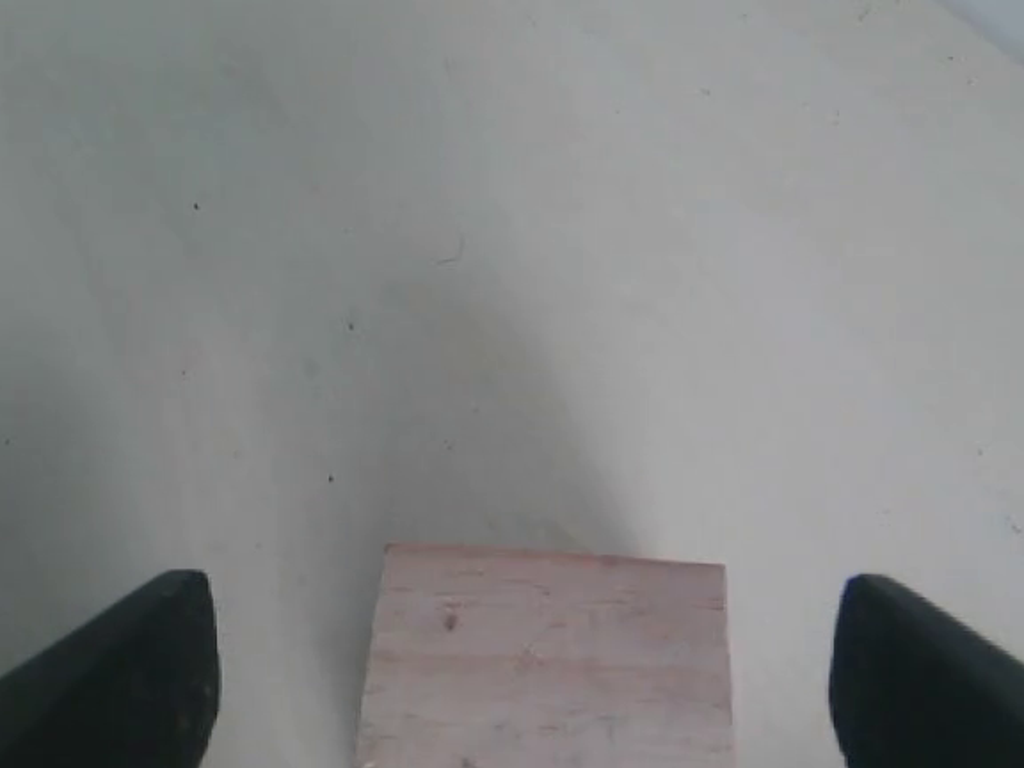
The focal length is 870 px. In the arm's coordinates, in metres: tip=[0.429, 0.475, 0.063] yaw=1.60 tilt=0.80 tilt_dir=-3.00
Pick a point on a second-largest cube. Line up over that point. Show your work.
Second-largest cube: at (544, 696)
Going straight down, the gripper lands at: (534, 653)
Error right in the image ≈ 0.002 m
Error up in the image ≈ -0.007 m
Image right, in the arm's axes = (cos(yaw), sin(yaw)) = (cos(1.60), sin(1.60)) = (-0.029, 1.000)
Image up, in the arm's axes = (-sin(yaw), cos(yaw)) = (-1.000, -0.029)
Move = error right × image right + error up × image up = 0.002 × (-0.029, 1.000) + (-0.007) × (-1.000, -0.029) = (0.007, 0.002) m
New position = tip + move = (0.429, 0.475) + (0.007, 0.002) = (0.436, 0.477) m
Distance to move = √(0.007² + 0.002²) = 0.007 m
Lined up before the move (within 0.02 m)? 0.007 < 0.02, so yes
